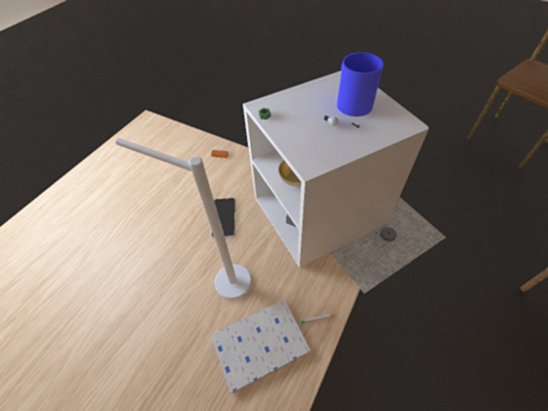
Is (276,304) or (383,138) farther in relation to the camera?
(276,304)

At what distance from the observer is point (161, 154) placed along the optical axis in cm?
56.3

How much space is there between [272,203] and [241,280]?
0.282 meters

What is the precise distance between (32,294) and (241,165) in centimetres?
74.1

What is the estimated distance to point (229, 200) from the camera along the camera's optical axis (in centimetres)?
108.5

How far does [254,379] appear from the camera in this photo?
749mm

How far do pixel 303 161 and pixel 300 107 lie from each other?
183 millimetres

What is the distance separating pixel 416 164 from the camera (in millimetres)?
2246

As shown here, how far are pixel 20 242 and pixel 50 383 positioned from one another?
47.2 cm

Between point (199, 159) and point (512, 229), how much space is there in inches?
80.96

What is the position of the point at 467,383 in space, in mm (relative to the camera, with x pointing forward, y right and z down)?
(1438, 853, 785)

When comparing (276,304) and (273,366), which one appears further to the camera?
(276,304)

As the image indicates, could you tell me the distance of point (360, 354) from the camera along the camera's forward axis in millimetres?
1522

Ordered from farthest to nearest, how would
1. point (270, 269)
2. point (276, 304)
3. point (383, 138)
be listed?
point (270, 269) → point (276, 304) → point (383, 138)

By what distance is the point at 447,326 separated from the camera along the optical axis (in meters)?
1.586

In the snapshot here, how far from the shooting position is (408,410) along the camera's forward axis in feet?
4.538

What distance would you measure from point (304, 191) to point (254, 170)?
0.343 m

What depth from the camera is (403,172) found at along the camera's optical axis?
0.819m

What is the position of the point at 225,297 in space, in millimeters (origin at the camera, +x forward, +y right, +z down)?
(878, -130, 248)

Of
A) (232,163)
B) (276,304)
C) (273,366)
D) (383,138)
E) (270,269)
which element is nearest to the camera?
(383,138)

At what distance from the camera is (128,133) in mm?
1327

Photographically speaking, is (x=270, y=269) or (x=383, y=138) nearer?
(x=383, y=138)

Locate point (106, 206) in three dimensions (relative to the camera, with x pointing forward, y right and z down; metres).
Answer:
(1.097, -0.564, 0.004)
